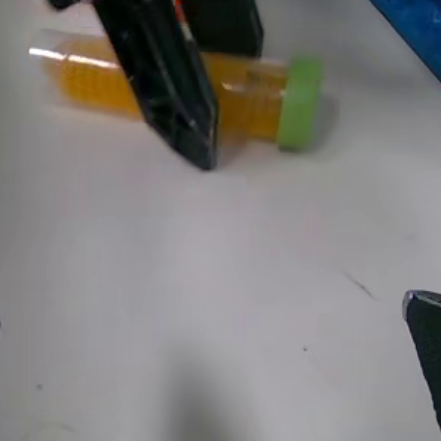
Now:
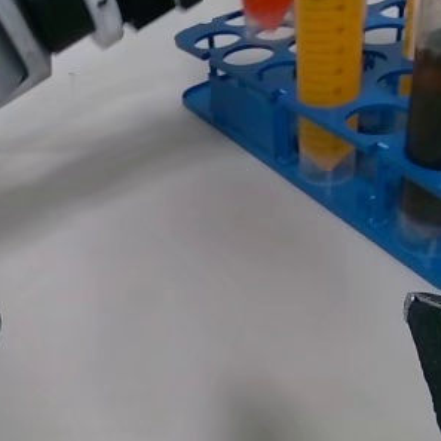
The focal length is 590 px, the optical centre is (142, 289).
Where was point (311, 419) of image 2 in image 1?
[353, 235]
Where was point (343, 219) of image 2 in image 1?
[437, 73]
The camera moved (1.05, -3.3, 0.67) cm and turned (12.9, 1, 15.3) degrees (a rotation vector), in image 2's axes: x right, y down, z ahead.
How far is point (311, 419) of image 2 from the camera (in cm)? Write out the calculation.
Same point in image 1: (353, 235)
Lens distortion: small
With the camera's turn undone = (353, 235) rotated by (-12.9, -1, -15.3) degrees = (337, 315)
Shift in y = 315 - 419 = -104 px
Pixels from centre = 315 - 289 = 26 px
Depth = (focal length * move down - pixels from centre * move ahead) / shift = (590 * (-3.3) - 26 * 0.67) / (-104) = (-1947 - 17.42) / (-104) = -1964.42 / (-104) = 18.9 cm
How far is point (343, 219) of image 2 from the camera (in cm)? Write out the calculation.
Same point in image 1: (437, 73)
Lens distortion: too large to triangulate
Depth by eye ≈ 26.3 cm
